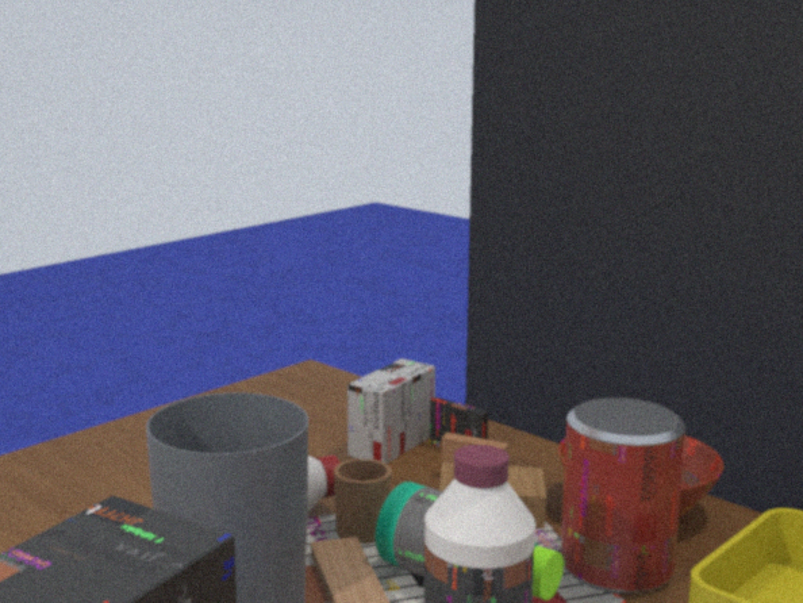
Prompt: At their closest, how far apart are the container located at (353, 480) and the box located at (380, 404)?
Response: 3.7in

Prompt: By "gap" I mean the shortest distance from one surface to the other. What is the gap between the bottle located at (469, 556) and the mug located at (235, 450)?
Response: 3.1in

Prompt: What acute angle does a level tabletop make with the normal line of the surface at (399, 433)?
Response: 0 degrees

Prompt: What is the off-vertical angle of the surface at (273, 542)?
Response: 2 degrees

